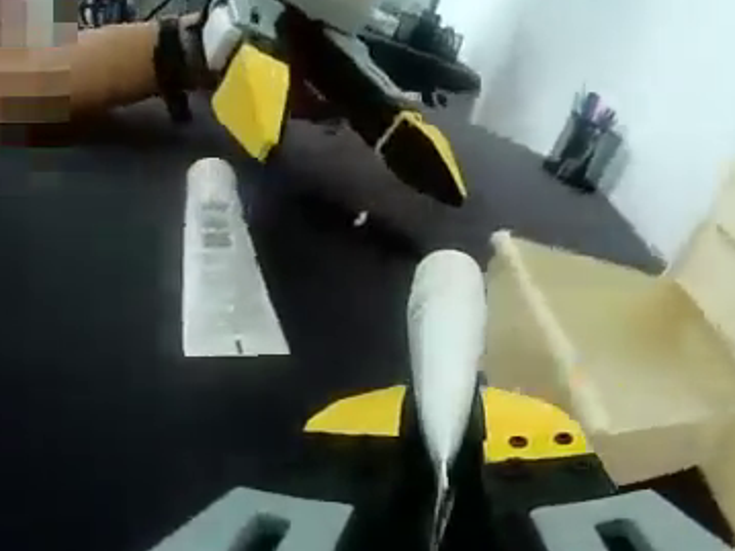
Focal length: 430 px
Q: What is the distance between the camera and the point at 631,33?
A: 22.3 inches from the camera.
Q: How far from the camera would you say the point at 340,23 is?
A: 8.4 inches, roughly.
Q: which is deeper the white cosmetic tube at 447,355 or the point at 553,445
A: The white cosmetic tube at 447,355 is farther.
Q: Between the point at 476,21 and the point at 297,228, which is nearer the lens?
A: It's the point at 297,228.
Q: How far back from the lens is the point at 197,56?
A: Somewhere near 9.3 inches.
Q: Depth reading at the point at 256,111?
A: Maybe 5.0 inches.
